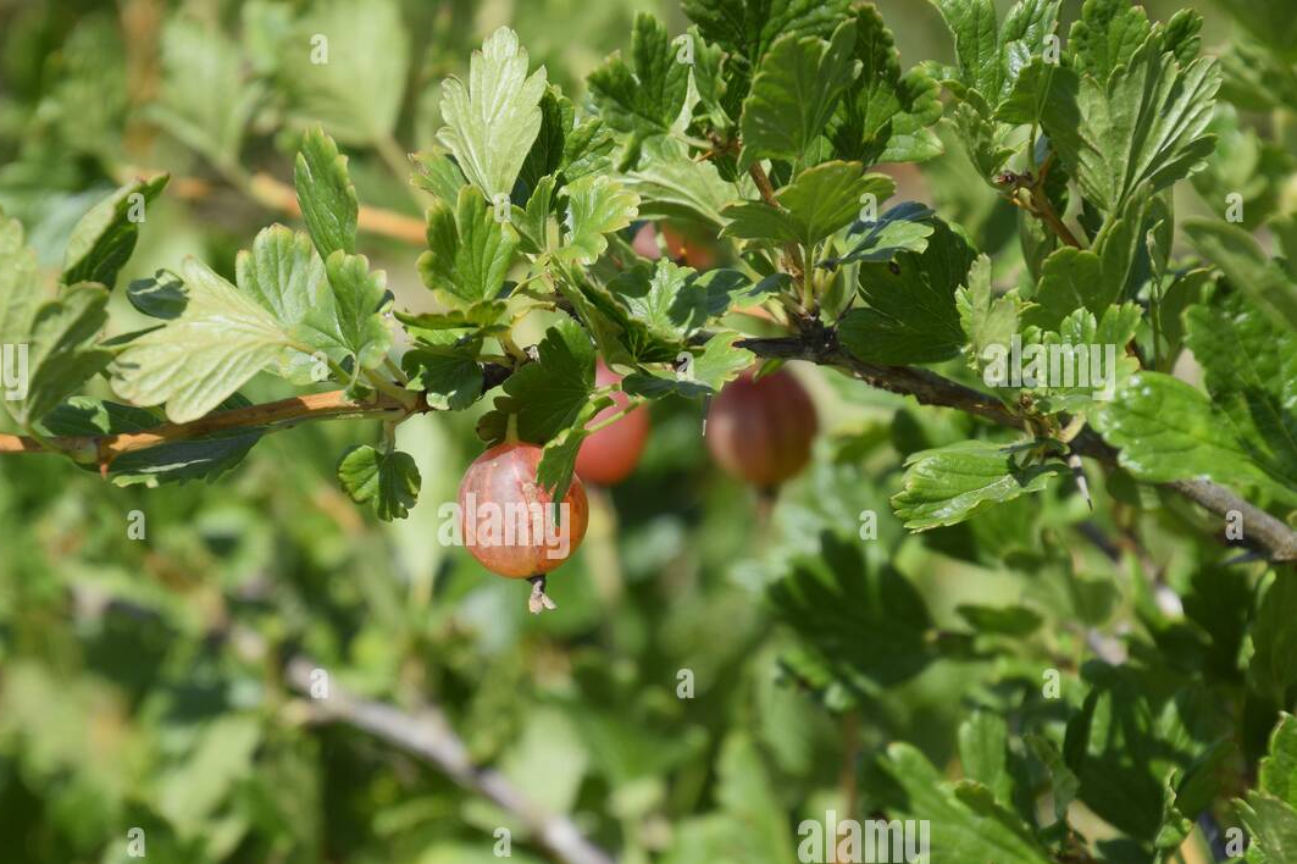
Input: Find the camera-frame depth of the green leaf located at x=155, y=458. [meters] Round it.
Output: It's about 0.26 m away.
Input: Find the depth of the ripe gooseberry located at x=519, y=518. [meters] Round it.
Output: It's about 0.26 m away.
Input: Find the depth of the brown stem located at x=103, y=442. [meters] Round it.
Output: It's about 0.26 m away.
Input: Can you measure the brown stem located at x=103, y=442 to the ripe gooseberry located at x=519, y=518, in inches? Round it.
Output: Close to 2 in.
